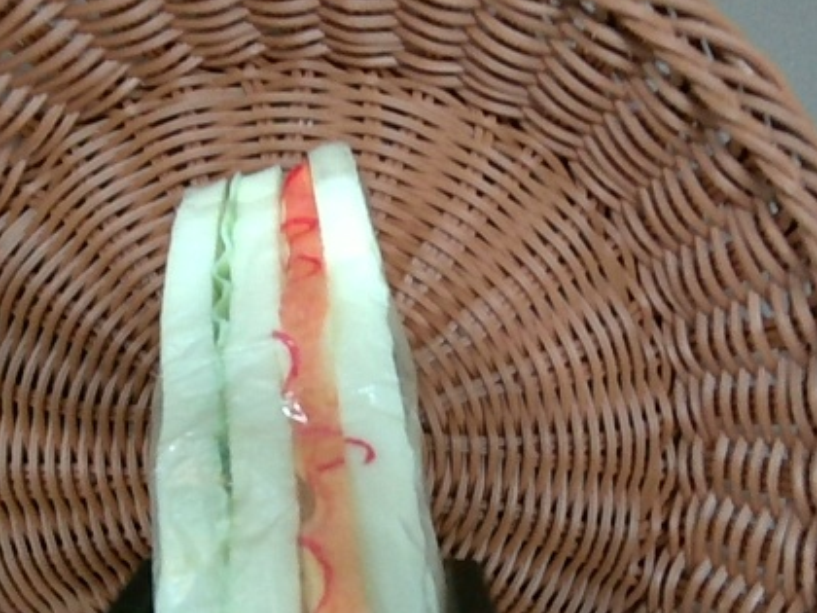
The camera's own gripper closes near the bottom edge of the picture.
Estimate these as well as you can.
[request] Distance the end effector must still advance to draw even with the basket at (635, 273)? I need it in cm. No need to be exact. Say it as you would aloud.
[reply] six centimetres
[request] how far left right up down to get on the basket
I need it in cm. No need to be exact. Say it as you would aloud.
[reply] nine centimetres to the right, seven centimetres up
